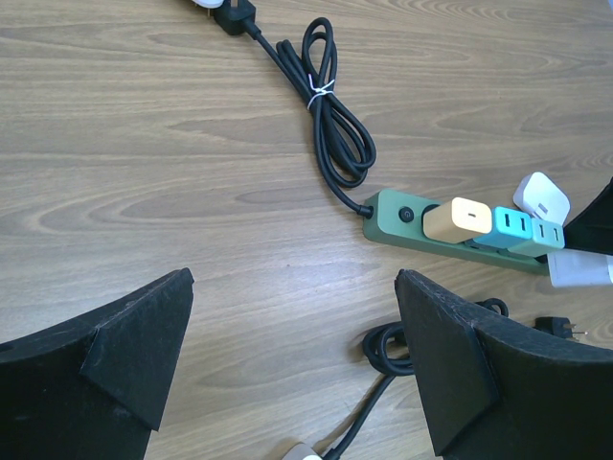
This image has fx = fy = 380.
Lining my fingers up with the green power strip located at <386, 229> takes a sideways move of 7.8 cm right.
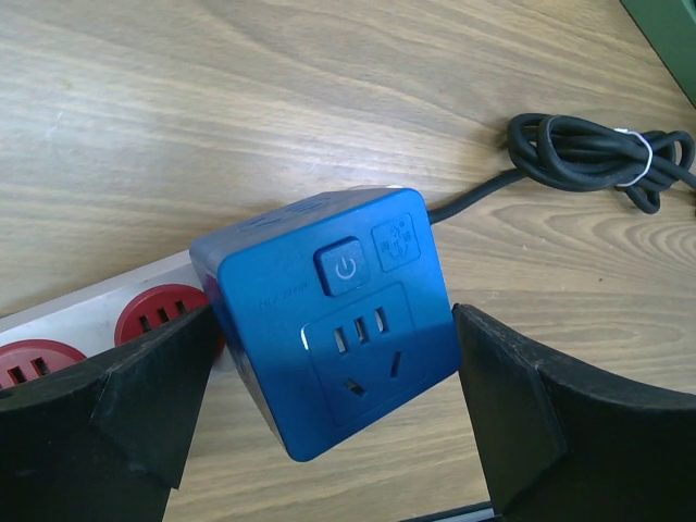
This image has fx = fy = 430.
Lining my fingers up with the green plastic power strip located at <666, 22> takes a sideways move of 20.4 cm right.
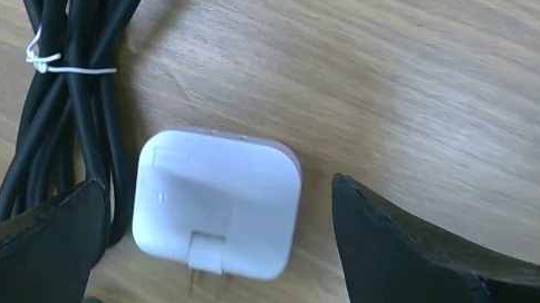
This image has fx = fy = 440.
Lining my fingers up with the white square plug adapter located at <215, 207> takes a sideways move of 0.1 cm left.
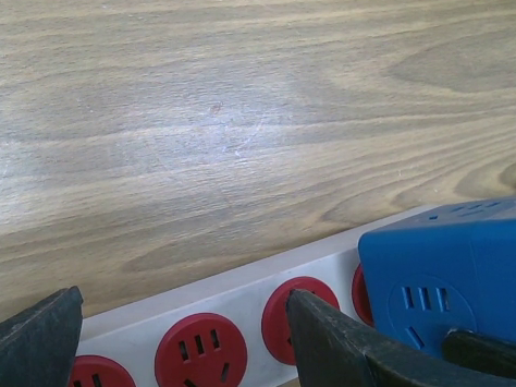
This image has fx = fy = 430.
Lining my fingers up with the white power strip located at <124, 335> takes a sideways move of 2.1 cm left.
